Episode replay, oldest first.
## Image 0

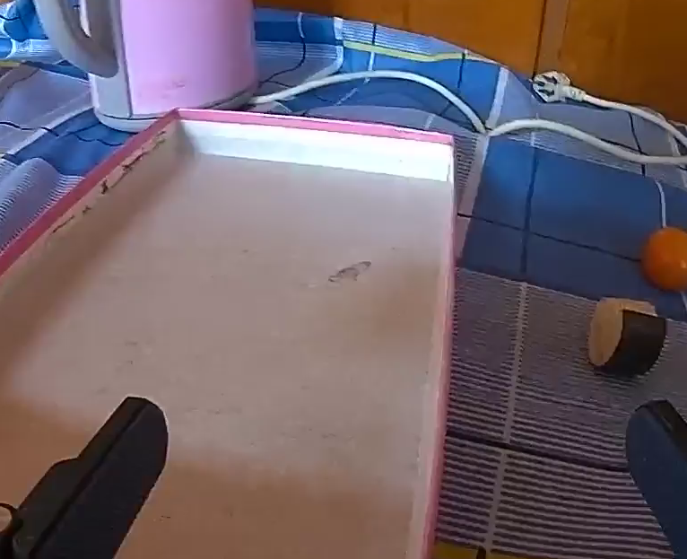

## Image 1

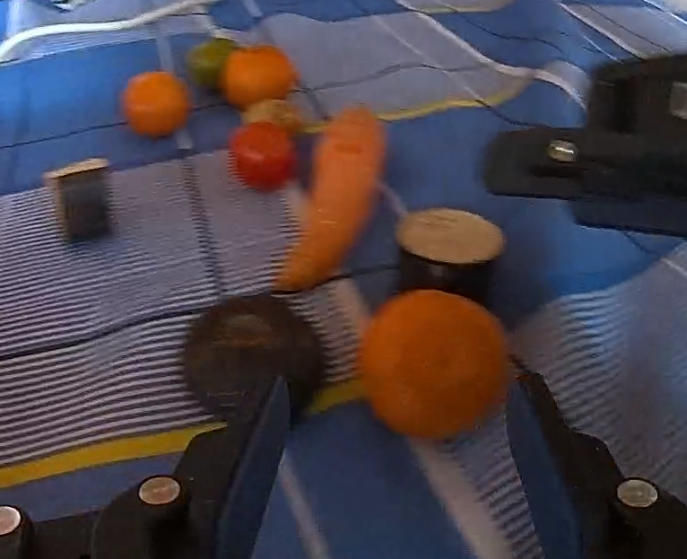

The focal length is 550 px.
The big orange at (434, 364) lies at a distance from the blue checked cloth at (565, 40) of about 12.5 inches.
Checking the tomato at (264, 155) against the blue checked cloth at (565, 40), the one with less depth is the tomato.
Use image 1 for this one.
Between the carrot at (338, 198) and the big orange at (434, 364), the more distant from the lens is the carrot.
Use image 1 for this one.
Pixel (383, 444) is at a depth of 5.9 inches.
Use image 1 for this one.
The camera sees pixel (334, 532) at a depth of 5.2 inches.
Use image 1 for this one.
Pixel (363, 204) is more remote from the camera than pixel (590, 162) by 5.0 inches.
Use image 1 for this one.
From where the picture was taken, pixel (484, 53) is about 14.2 inches away.
